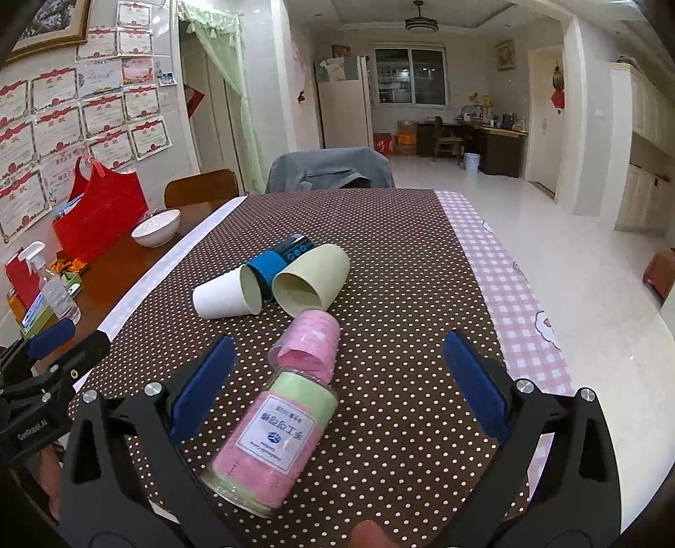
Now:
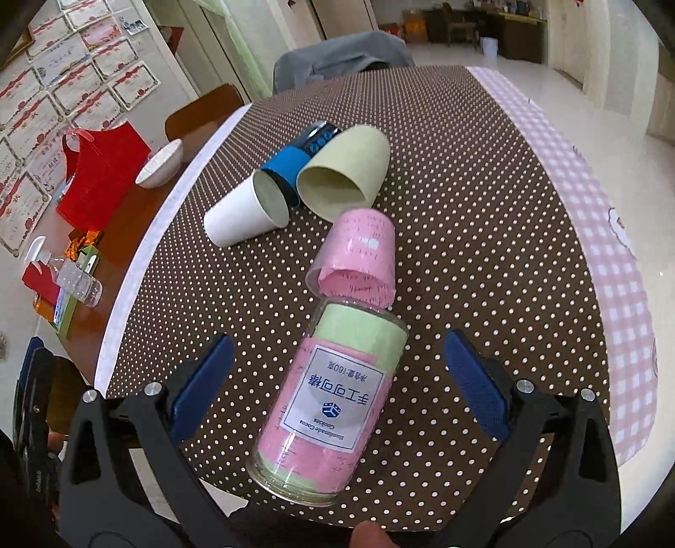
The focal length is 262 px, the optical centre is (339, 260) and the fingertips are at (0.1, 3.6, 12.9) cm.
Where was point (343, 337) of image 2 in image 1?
[290, 392]
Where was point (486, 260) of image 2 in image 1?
[412, 358]
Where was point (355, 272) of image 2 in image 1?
[306, 355]
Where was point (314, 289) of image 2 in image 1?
[273, 363]
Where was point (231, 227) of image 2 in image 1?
[214, 304]
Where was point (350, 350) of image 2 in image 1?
[293, 402]
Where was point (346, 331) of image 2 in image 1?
[293, 389]
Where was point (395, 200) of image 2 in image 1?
[347, 308]
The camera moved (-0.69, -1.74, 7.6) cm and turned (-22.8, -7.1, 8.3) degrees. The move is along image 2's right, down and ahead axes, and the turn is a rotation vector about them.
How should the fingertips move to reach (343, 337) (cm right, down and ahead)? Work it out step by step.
Match in image 1: (290, 392)
Lens distortion: too large to triangulate
Estimated depth ≈ 15.1 cm
Right of the camera ≈ 0.3 cm
Down from the camera ≈ 4.6 cm
Offset = (right, down, depth) − fingertips = (0.3, 4.6, 15.1) − (0.1, 3.6, 12.9) = (0.2, 1.0, 2.2) cm
Between the fingers? no
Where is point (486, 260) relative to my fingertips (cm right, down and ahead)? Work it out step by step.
Match in image 1: (412, 358)
Lens distortion: too large to triangulate
Estimated depth ≈ 21.4 cm
Right of the camera ≈ 13.6 cm
Down from the camera ≈ 0.0 cm
Offset = (right, down, depth) − fingertips = (13.6, 0.0, 21.4) − (0.1, 3.6, 12.9) = (13.5, -3.6, 8.5) cm
Between the fingers? no
